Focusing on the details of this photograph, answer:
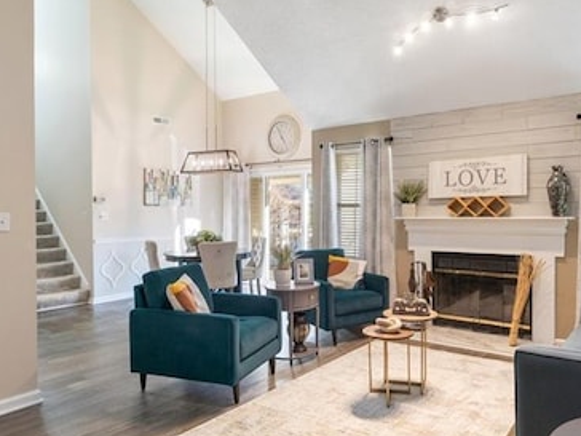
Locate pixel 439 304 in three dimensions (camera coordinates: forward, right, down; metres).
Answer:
(5.33, 1.79, 1.02)

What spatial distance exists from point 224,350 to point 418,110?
3715 mm

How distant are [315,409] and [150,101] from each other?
20.8ft

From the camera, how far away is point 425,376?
133 inches

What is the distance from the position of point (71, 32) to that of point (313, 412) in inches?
273

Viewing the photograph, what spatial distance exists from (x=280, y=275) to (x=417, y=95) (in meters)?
2.68

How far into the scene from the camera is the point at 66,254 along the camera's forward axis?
7435 mm

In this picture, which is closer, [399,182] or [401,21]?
[401,21]

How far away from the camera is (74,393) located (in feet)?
11.6

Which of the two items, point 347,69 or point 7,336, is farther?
point 347,69

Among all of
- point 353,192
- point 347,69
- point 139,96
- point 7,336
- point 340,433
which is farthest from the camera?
point 139,96

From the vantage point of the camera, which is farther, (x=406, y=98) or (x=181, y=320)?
(x=406, y=98)

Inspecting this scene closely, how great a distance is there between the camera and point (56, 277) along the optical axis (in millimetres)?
7130

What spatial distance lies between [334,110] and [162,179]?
3535 millimetres

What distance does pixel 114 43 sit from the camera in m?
7.33

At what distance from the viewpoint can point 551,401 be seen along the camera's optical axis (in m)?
1.65

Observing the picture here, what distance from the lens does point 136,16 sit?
769cm

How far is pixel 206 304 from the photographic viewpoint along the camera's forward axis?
3684 millimetres

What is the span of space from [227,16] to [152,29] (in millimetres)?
3770

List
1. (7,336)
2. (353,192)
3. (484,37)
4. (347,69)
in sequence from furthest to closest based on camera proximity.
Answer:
(353,192) > (347,69) > (484,37) > (7,336)

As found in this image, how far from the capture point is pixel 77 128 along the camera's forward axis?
7.25 meters

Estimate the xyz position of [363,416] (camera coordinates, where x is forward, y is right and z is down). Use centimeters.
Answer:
(293, 48, 127)

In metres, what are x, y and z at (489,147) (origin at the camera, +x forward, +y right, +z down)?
(4.91, 2.23, -0.78)
